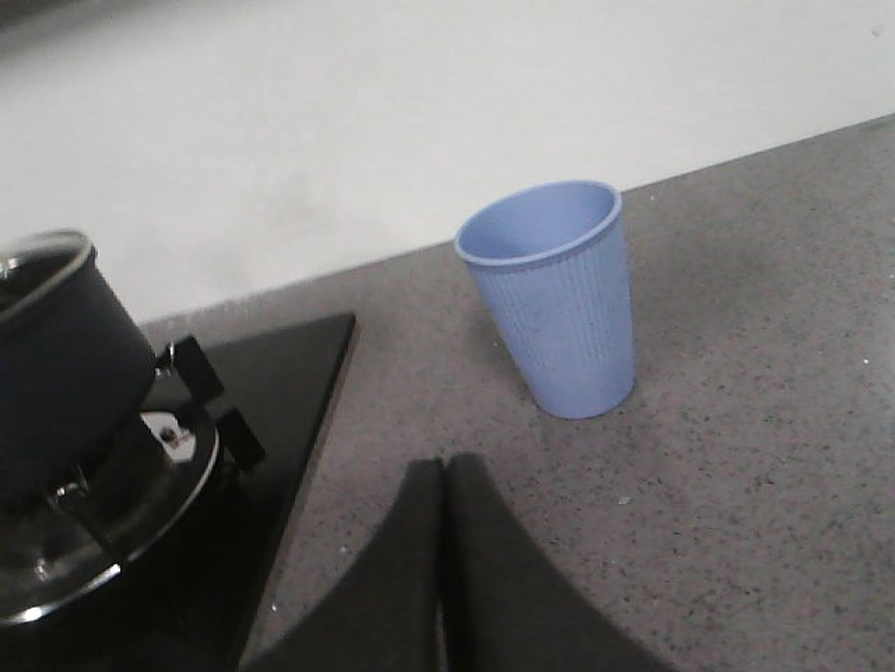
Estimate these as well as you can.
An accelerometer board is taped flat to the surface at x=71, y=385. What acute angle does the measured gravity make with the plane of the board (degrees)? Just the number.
3
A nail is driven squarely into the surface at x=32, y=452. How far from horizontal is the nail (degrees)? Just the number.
4
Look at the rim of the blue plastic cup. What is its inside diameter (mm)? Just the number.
77
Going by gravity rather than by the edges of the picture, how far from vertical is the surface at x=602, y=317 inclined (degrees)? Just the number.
8
